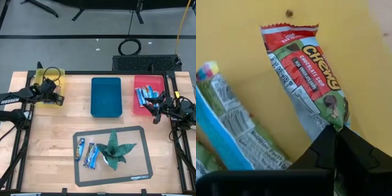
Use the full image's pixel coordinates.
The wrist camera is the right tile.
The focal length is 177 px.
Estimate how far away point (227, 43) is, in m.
0.15
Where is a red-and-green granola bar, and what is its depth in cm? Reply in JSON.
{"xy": [305, 71], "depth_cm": 10.5}
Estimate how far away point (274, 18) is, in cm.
16.2
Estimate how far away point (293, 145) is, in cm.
14.0
